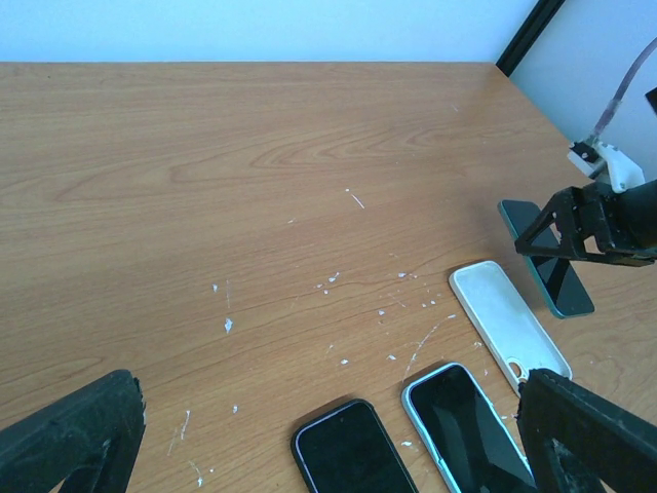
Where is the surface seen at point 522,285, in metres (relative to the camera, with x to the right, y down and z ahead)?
(0.238, 0.045, 0.482)

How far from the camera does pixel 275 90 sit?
0.559 m

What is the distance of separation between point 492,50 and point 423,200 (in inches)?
19.43

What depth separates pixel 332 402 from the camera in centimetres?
34.0

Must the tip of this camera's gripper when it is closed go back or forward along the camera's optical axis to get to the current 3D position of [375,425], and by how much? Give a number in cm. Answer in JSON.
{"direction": "forward", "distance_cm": 23.2}

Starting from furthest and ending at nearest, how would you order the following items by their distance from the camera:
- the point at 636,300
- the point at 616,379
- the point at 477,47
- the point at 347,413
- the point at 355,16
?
1. the point at 477,47
2. the point at 355,16
3. the point at 636,300
4. the point at 616,379
5. the point at 347,413

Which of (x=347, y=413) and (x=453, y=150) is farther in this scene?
(x=453, y=150)

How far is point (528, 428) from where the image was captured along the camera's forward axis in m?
0.090

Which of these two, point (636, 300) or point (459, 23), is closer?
point (636, 300)

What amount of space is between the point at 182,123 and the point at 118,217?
15.2 cm

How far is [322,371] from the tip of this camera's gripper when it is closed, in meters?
0.268

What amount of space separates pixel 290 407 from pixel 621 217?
33.6cm

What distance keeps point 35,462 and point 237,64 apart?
593 mm

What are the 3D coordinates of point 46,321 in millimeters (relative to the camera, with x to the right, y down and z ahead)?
(-218, 58, 311)

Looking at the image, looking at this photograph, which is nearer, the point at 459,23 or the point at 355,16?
the point at 355,16

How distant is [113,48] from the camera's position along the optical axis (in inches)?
19.62

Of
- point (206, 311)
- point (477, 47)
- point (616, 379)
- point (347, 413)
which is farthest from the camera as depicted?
point (477, 47)

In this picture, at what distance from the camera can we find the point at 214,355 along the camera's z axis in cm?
33.3

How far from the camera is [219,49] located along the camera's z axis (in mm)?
557

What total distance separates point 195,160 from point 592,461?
17.47 inches

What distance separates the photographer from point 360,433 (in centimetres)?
32.0

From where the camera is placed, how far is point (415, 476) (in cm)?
32.5

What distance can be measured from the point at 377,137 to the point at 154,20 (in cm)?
31.9

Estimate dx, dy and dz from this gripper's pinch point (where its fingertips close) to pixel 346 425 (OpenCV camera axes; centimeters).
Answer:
(1.6, 10.8, 22.6)

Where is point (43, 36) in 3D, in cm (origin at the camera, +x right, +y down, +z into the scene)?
(-32.2, -24.2, 45.5)

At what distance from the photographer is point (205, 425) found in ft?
0.993

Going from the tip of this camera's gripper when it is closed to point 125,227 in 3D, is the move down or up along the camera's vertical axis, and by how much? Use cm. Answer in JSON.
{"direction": "up", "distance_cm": 5.4}
